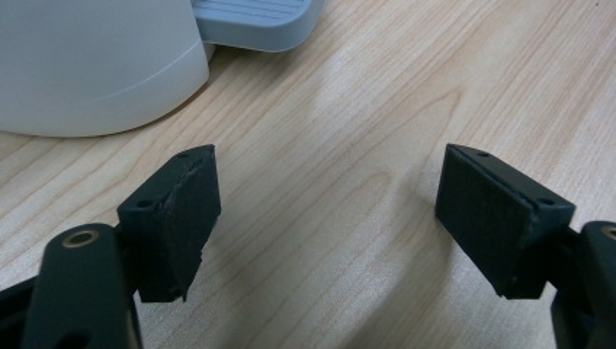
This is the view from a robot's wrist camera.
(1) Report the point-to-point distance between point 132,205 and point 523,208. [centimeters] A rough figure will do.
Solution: 8 centimeters
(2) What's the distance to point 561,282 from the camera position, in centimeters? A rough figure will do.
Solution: 7 centimeters
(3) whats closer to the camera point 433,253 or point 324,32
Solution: Point 433,253
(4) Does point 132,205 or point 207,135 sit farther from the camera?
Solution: Point 207,135
